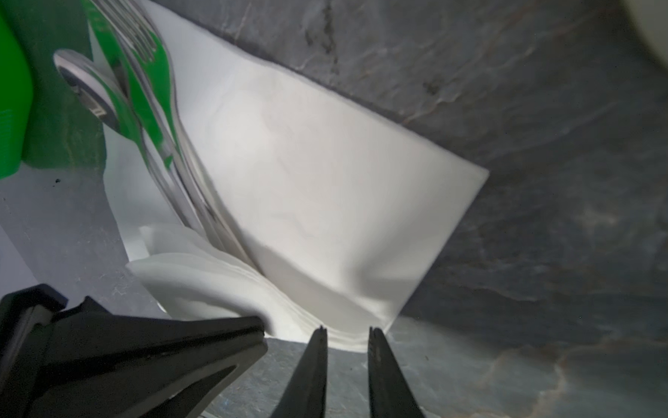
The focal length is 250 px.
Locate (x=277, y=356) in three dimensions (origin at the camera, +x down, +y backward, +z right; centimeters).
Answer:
(8.8, -16.7, -3.5)

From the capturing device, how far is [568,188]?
0.203 ft

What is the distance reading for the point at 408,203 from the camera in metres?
0.08

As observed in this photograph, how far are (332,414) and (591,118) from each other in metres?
0.18

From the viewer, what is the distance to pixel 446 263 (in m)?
0.09

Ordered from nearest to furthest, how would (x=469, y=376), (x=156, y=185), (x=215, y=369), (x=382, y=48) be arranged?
(x=382, y=48) < (x=469, y=376) < (x=215, y=369) < (x=156, y=185)

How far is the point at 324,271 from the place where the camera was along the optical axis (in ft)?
0.37

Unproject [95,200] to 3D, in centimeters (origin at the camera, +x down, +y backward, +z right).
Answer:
(-0.7, -22.1, -19.9)

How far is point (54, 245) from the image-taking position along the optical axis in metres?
0.35

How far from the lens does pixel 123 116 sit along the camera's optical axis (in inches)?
5.46

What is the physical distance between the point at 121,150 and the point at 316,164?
143 millimetres

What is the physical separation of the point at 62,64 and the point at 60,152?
133 millimetres

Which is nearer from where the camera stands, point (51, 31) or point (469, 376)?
point (469, 376)

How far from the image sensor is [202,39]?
3.96 inches

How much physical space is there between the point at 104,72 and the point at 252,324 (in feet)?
0.47

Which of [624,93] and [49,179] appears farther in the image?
[49,179]

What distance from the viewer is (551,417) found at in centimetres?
8.8

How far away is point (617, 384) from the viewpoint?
73mm

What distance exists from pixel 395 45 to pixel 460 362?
0.11m

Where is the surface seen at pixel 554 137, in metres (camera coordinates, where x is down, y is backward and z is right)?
(-0.017, -0.060, 0.055)

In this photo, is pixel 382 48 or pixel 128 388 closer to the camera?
pixel 382 48

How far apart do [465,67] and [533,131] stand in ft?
0.08

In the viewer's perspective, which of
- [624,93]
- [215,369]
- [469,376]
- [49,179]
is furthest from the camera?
[49,179]
